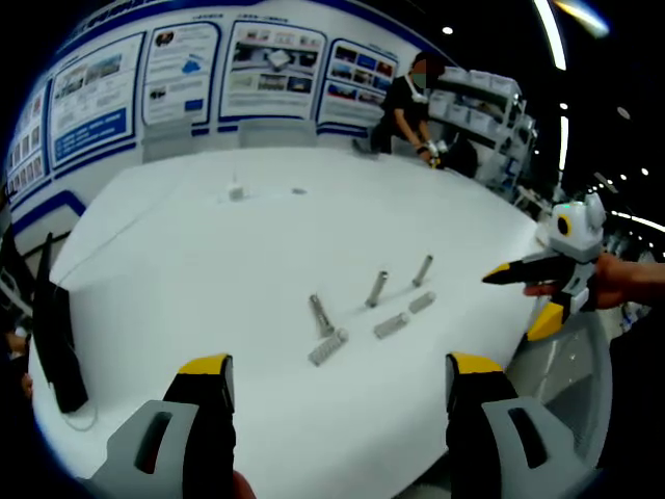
- the spot at pixel (477, 266) depth estimate: 44.4 centimetres
- lens-to-spot at pixel (369, 369) distance: 22.4 centimetres
- the spot at pixel (184, 203) depth from viewpoint: 43.0 centimetres
- est. distance the spot at pixel (477, 266) to the spot at pixel (329, 338): 39.9 centimetres
- farther of the spot at pixel (329, 338) and the spot at pixel (265, 90): the spot at pixel (265, 90)
- the spot at pixel (409, 331) distance from viewpoint: 27.7 centimetres
